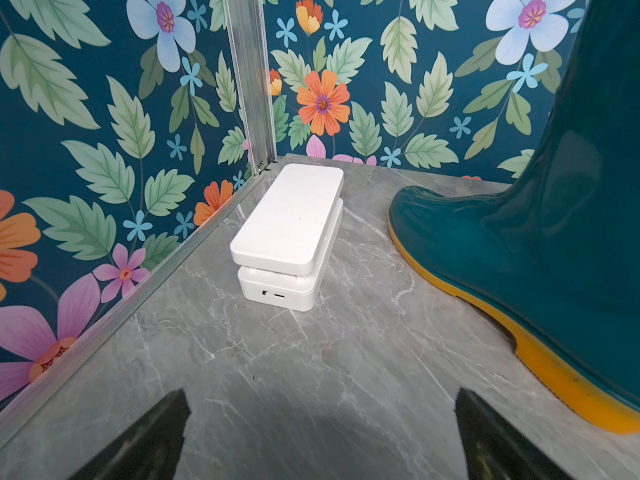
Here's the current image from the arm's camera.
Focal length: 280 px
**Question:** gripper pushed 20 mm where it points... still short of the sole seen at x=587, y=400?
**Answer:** yes

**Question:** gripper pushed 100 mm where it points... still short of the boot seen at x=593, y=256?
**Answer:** no

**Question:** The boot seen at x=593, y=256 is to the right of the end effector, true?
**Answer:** yes

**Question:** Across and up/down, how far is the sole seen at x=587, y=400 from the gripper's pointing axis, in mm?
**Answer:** 157 to the right, 64 down

